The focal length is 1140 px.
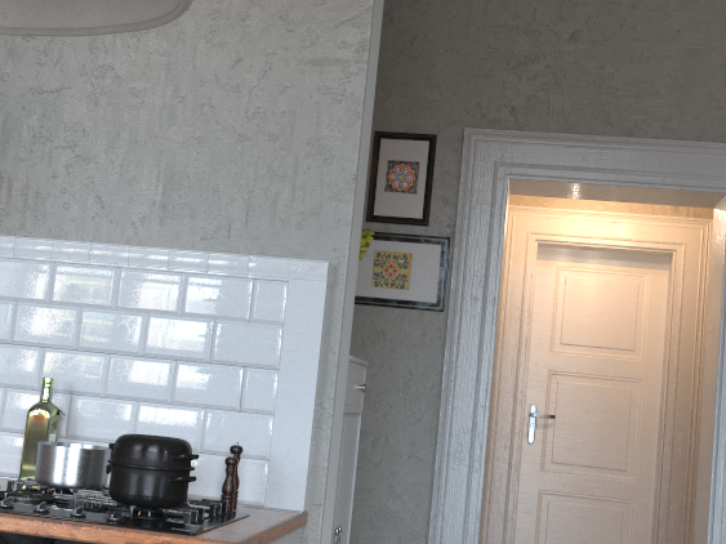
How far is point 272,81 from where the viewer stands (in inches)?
125

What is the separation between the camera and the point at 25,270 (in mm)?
3160

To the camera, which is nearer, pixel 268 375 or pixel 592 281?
pixel 268 375

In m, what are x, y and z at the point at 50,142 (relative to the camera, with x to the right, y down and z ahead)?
(-0.89, -0.37, 3.24)

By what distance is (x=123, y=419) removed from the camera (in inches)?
121

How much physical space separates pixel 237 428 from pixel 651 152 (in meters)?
2.66

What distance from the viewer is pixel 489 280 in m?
4.99

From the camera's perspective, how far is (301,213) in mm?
3118

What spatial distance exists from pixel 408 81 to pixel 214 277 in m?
2.33

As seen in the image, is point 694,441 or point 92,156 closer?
point 92,156

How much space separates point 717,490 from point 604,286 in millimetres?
2280

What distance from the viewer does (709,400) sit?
16.3 ft

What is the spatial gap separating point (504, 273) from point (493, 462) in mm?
1104

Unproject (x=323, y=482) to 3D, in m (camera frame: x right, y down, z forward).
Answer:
(-0.11, 0.56, 3.02)

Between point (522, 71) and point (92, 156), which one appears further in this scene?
point (522, 71)

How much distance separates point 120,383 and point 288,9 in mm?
1137

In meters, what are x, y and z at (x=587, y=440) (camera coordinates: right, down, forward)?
(1.32, 0.99, 6.79)

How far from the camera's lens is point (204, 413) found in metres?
3.05

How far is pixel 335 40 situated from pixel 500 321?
382cm

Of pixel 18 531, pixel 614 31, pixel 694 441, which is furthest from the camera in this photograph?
pixel 694 441

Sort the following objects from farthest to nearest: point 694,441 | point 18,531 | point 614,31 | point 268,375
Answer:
point 694,441, point 614,31, point 268,375, point 18,531

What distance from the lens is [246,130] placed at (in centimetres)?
317

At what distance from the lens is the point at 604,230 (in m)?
6.75
